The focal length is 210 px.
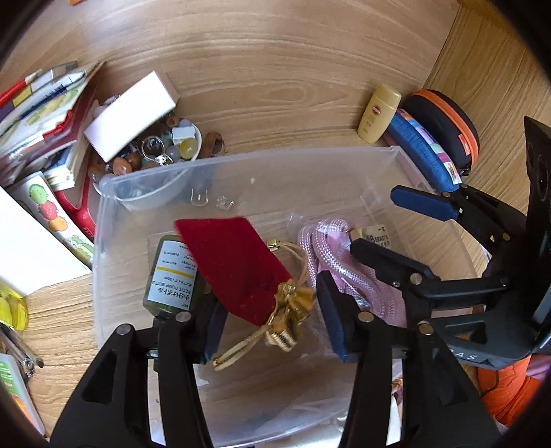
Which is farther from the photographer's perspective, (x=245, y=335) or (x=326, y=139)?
(x=326, y=139)

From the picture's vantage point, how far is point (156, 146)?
0.472 ft

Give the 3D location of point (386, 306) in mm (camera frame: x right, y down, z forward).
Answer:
(87, 66, 139)

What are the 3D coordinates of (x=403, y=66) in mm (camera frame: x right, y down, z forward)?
(215, -261, 230)

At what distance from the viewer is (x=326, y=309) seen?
0.308 feet

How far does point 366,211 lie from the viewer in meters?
0.23

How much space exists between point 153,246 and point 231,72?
19.1 centimetres

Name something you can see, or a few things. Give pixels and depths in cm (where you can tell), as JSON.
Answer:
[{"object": "red velvet pouch", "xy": [234, 262]}, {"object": "green bottle", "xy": [172, 279], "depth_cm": 11.6}, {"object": "white box", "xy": [131, 114], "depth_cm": 10.8}, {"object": "clear plastic bin", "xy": [241, 162]}, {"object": "coiled pink rope", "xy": [331, 252]}]

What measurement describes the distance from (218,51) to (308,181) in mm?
159

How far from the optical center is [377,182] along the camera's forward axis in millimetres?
216

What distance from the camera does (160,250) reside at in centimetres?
12.3

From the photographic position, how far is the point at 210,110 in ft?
0.68

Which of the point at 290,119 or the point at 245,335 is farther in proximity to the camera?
the point at 290,119

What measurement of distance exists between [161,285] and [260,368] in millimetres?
94

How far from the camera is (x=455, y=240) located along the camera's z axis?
236 mm

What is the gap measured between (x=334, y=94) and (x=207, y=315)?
0.994ft

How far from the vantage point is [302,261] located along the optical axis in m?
0.17

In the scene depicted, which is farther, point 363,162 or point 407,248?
point 407,248
